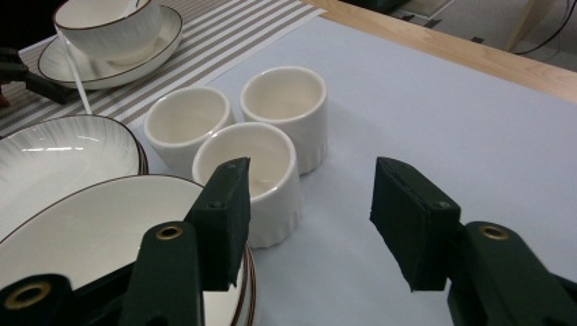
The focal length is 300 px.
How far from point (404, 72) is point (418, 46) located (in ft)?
0.288

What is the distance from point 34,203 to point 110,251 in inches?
6.12

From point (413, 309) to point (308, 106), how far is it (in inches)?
6.31

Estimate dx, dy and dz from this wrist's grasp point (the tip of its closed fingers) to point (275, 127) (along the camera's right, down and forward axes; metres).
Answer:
(-0.017, -0.030, 0.081)

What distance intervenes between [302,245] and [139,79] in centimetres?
29.7

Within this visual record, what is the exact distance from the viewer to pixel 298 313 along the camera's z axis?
0.186m

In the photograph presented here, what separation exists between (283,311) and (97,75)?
0.361 m

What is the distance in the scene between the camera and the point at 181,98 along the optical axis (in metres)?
0.230

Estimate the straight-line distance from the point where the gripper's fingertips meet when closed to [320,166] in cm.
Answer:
14.3

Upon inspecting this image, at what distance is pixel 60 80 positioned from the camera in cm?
32.9

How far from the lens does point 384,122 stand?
0.277 m

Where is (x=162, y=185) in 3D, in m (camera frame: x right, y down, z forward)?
(-0.066, 0.012, 0.156)

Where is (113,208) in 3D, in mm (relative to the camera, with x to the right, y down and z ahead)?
(-93, 24, 157)

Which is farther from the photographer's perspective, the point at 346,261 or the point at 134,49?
the point at 134,49

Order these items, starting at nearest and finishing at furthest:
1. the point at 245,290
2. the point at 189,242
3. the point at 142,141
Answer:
1. the point at 189,242
2. the point at 245,290
3. the point at 142,141

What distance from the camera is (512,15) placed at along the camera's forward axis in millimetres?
1531

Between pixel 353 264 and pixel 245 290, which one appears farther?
pixel 353 264

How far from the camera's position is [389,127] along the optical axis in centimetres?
27.3

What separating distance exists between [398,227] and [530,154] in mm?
229

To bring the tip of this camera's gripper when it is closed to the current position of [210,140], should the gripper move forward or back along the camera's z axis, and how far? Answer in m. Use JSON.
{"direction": "forward", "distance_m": 0.079}

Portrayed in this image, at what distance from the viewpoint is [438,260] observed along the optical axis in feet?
0.239

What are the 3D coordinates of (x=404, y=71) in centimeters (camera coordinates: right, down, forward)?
(12.7, -10.0, 32.0)

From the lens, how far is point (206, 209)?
0.072 metres

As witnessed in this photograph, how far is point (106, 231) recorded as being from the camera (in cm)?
15.7

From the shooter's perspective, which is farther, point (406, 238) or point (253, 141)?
point (253, 141)

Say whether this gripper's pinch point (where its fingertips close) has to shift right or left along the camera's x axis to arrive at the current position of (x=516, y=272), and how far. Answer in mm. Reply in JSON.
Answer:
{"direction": "right", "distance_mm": 35}

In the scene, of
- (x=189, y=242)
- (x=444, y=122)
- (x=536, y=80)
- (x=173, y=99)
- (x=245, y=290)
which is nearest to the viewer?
(x=189, y=242)
